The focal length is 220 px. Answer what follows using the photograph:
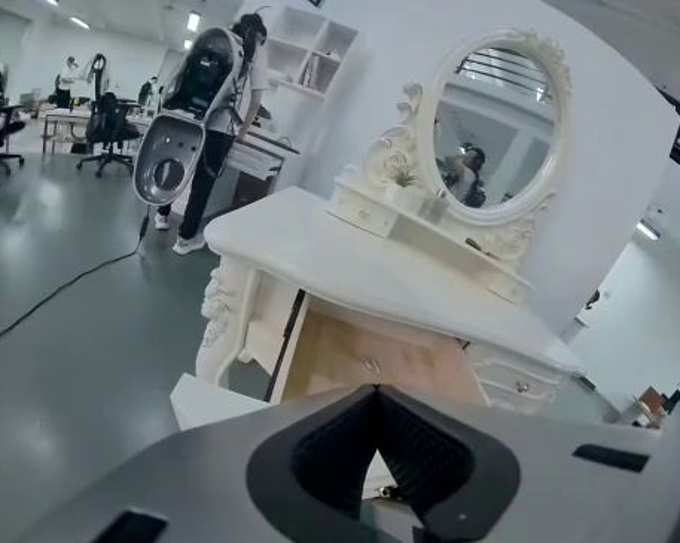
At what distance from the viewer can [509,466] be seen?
0.118 feet

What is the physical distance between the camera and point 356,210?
0.54m

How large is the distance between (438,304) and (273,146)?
73.03 inches

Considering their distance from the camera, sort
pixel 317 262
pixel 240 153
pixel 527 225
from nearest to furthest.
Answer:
1. pixel 317 262
2. pixel 527 225
3. pixel 240 153

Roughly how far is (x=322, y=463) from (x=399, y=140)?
2.239ft

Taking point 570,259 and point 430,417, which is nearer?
point 430,417

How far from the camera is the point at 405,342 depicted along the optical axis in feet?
1.49

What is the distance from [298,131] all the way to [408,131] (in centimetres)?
194.7

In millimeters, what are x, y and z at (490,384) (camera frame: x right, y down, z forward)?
(335, 264, 410)

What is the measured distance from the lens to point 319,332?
40.1cm

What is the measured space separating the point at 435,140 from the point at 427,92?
146 millimetres

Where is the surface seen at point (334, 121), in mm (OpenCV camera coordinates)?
(-89, -1323, 1787)

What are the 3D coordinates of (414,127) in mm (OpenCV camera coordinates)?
(194, -406, 539)

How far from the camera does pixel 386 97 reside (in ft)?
4.79

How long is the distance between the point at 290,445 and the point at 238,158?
62.29 inches

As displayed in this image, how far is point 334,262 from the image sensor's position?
354 millimetres

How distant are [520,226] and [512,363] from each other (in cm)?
50.8

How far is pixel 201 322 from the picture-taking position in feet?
3.46

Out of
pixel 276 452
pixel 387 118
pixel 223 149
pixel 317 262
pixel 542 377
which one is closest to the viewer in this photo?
pixel 276 452

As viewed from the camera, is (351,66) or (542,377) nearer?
(542,377)

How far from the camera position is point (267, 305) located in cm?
36.3

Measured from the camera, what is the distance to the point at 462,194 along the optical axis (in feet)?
2.15
